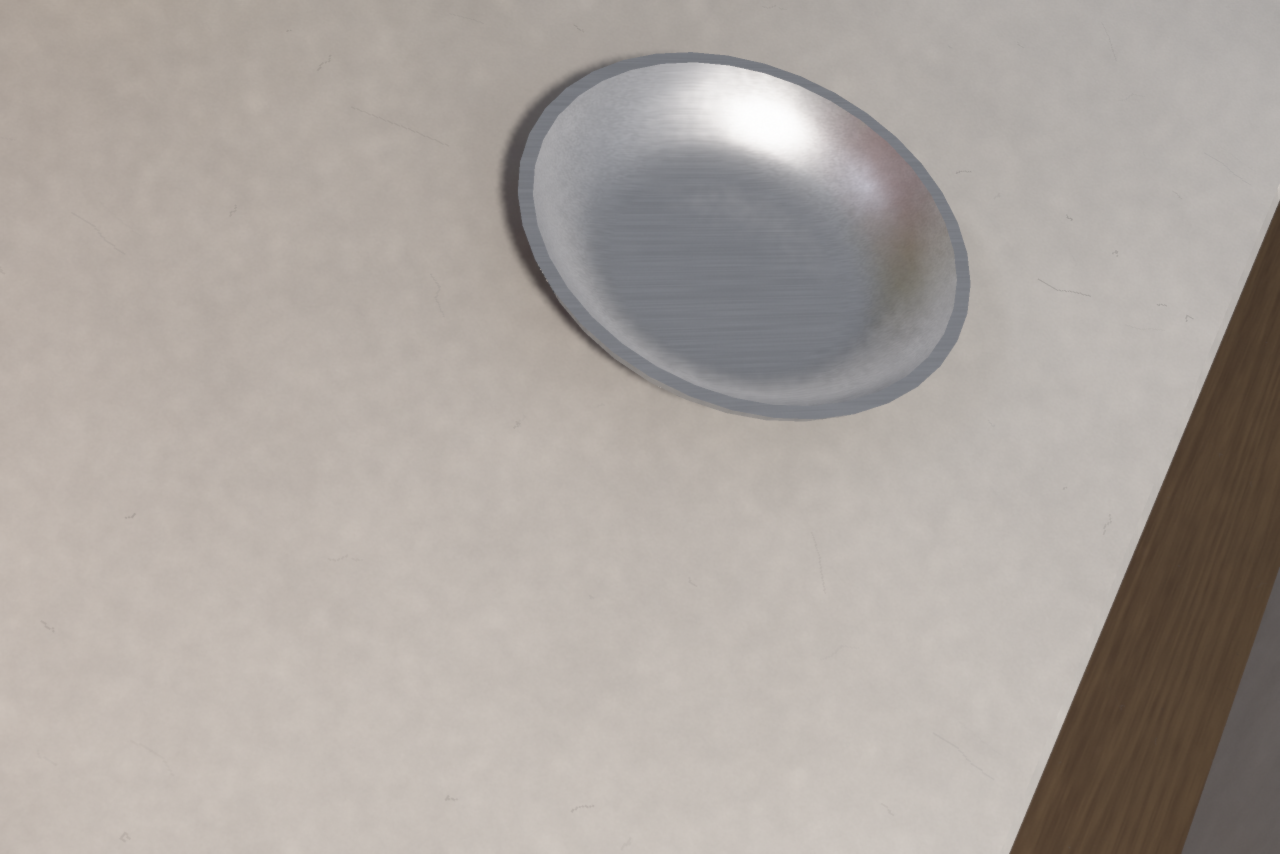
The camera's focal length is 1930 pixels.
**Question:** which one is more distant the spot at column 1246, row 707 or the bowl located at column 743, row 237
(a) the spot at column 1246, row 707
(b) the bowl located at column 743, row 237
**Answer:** (a)

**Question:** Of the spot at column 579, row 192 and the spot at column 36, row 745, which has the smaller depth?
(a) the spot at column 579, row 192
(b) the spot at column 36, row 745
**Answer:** (b)

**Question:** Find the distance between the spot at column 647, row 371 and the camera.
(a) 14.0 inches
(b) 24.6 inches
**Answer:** (a)

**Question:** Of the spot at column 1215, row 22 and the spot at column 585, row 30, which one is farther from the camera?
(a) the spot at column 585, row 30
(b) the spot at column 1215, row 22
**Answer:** (b)

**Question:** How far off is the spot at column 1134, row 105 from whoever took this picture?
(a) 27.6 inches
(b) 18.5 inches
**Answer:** (b)

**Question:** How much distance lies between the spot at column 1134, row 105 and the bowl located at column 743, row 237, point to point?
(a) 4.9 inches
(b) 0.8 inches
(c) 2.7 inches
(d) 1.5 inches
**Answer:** (a)

